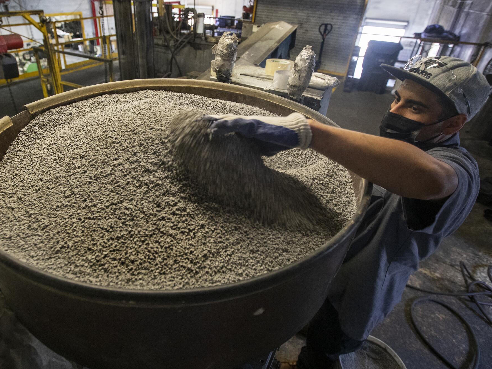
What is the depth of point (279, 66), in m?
2.71
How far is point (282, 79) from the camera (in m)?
2.36
